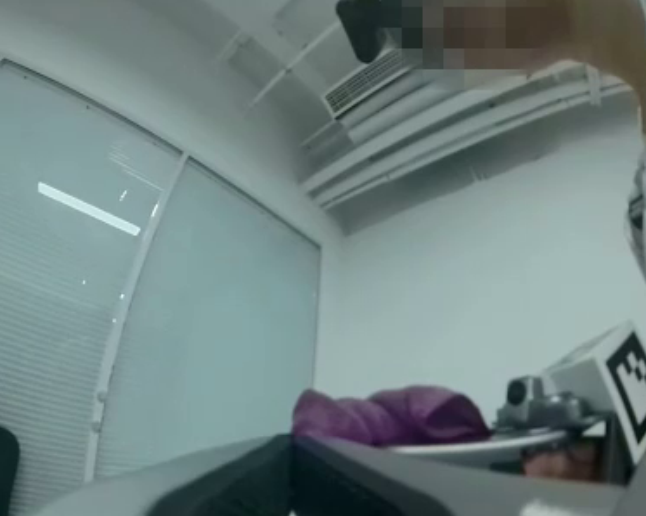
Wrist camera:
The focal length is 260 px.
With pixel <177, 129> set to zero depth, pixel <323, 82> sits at 0.62 m.
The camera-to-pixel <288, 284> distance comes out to 1.56 m.
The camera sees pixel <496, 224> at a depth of 1.49 m.
